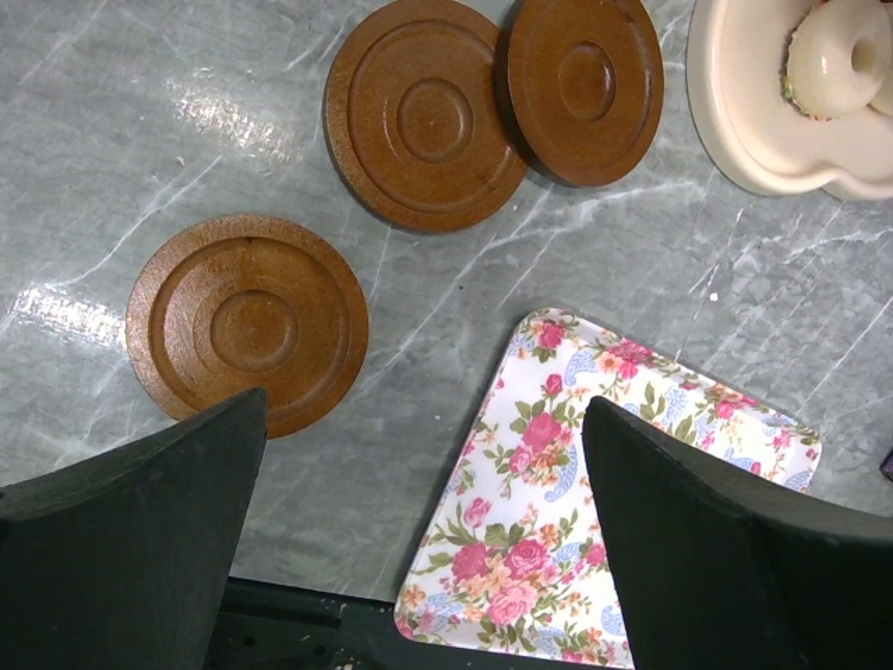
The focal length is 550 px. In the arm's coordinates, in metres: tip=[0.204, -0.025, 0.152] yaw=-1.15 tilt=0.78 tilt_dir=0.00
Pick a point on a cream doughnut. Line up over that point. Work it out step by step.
Cream doughnut: at (842, 45)
Going straight down, the gripper lands at: (331, 326)
Gap right in the image ≈ 0.300 m
Gap up in the image ≈ 0.161 m
Image right, in the arm's axes = (cos(yaw), sin(yaw)) = (cos(-1.15), sin(-1.15)) = (0.408, -0.913)
Image up, in the arm's axes = (-sin(yaw), cos(yaw)) = (0.913, 0.408)
Move = gap right × image right + gap up × image up = 0.300 × (0.408, -0.913) + 0.161 × (0.913, 0.408) = (0.269, -0.208) m
Goal = tip + move = (0.204, -0.025) + (0.269, -0.208) = (0.473, -0.233) m
Length of the move = √(0.269² + (-0.208)²) = 0.340 m
Lined up already (within 0.02 m)? 0.340 ≥ 0.02, so no
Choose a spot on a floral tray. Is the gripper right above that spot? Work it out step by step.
Floral tray: at (509, 575)
Going straight down, the gripper lands at: (331, 326)
Gap right in the image ≈ 0.112 m
Gap up in the image ≈ -0.171 m
Image right, in the arm's axes = (cos(yaw), sin(yaw)) = (cos(-1.15), sin(-1.15)) = (0.408, -0.913)
Image up, in the arm's axes = (-sin(yaw), cos(yaw)) = (0.913, 0.408)
Move = gap right × image right + gap up × image up = 0.112 × (0.408, -0.913) + (-0.171) × (0.913, 0.408) = (-0.110, -0.172) m
Goal = tip + move = (0.204, -0.025) + (-0.110, -0.172) = (0.094, -0.197) m
Length of the move = √((-0.110)² + (-0.172)²) = 0.204 m
Lined up (within 0.02 m)? 0.204 ≥ 0.02, so no
